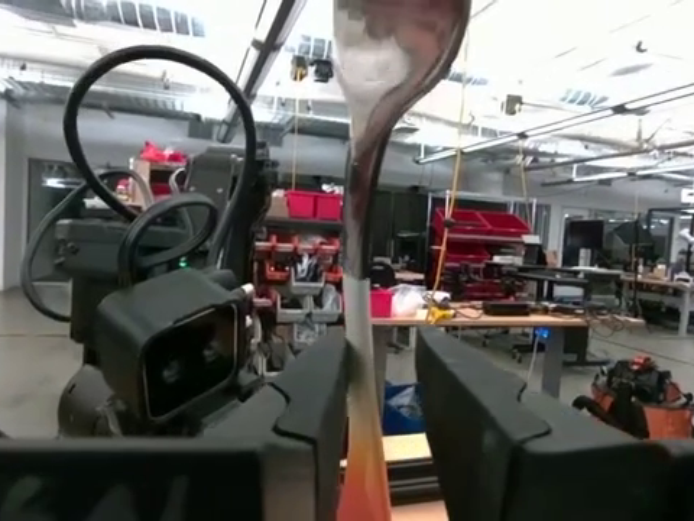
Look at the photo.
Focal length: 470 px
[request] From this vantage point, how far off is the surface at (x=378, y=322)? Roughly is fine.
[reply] About 223 cm
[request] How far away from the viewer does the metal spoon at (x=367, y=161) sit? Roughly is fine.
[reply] About 10 cm
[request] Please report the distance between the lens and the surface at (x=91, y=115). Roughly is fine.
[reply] About 478 cm
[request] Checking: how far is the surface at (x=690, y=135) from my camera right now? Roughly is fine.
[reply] About 486 cm
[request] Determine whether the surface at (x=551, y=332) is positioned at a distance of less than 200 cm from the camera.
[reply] No
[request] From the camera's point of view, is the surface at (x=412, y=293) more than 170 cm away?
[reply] Yes
